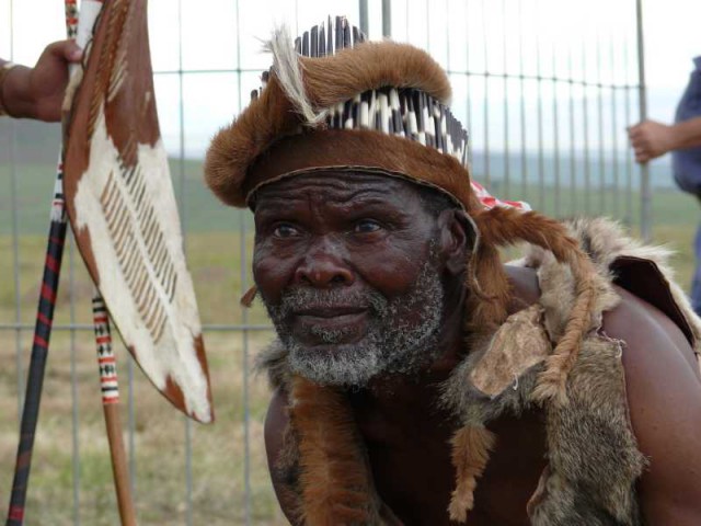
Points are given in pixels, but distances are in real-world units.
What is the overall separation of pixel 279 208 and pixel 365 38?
0.44 meters

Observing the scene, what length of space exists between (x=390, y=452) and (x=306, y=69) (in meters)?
1.20

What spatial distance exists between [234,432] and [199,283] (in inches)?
488

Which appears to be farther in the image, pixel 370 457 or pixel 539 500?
pixel 370 457

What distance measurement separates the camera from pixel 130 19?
4.48 metres

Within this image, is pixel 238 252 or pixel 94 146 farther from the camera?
pixel 238 252

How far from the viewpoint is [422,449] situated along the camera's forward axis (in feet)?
17.6

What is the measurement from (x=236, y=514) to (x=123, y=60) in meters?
6.62

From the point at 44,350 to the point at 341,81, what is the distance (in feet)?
2.72

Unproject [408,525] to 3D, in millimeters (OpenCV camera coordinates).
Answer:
(141, 642, 5555)

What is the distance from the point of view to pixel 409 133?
15.8ft

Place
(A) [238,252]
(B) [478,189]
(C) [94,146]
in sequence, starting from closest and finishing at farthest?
(C) [94,146], (B) [478,189], (A) [238,252]

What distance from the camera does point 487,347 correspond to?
4.79 metres

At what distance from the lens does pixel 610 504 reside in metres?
4.54

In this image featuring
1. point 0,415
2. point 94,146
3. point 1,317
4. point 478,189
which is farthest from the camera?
point 1,317

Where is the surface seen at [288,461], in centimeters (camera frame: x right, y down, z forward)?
(-15, 48, 551)

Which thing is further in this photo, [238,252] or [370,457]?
[238,252]

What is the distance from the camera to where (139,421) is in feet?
46.1

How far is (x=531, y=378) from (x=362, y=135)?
62cm

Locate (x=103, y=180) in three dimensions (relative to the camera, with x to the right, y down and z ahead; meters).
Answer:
(-0.48, -0.16, 4.45)

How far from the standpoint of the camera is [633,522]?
457 centimetres

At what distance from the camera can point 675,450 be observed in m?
4.38

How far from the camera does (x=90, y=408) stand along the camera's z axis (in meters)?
15.7
